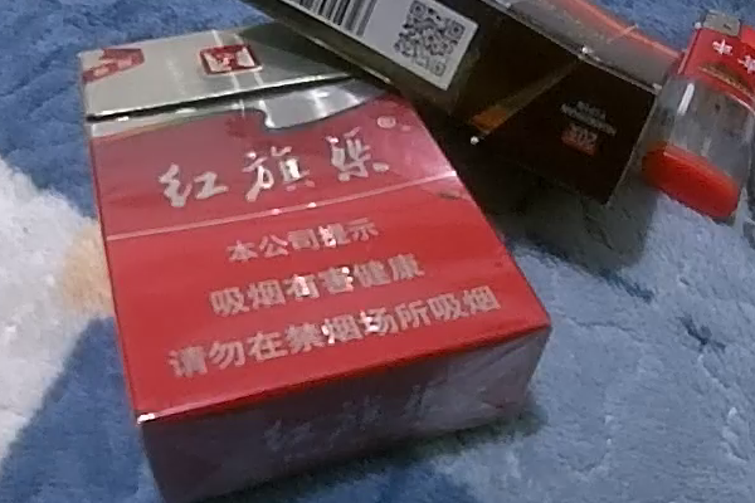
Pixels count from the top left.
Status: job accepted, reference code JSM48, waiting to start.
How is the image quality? Dim, slightly soft and grainy
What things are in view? A cigarette pack, a dark box with a QR code and a lighter are on a fuzzy blanket.
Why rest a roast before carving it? Resting lets the juices settle so that less is lost when the meat is cut.
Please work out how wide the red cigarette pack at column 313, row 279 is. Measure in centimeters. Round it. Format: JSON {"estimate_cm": 6}
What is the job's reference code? The job's reference code is JSM48.
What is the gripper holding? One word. Nothing
